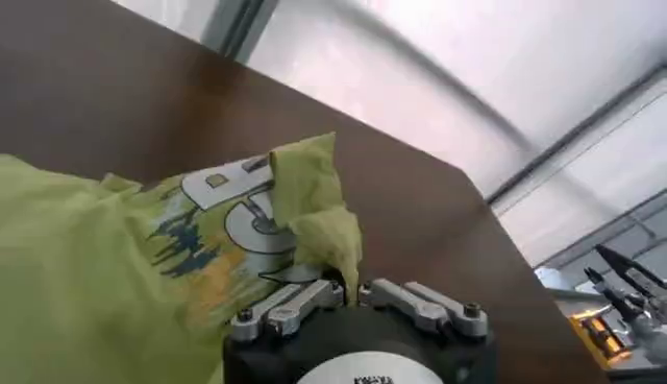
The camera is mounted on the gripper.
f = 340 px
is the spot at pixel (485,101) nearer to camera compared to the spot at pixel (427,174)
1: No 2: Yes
1
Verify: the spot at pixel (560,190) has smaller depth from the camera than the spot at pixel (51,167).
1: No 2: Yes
1
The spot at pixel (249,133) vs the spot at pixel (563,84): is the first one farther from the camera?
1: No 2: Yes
1
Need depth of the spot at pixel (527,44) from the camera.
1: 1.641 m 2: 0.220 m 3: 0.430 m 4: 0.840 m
4
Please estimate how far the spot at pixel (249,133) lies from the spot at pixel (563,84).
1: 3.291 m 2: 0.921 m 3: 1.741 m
2
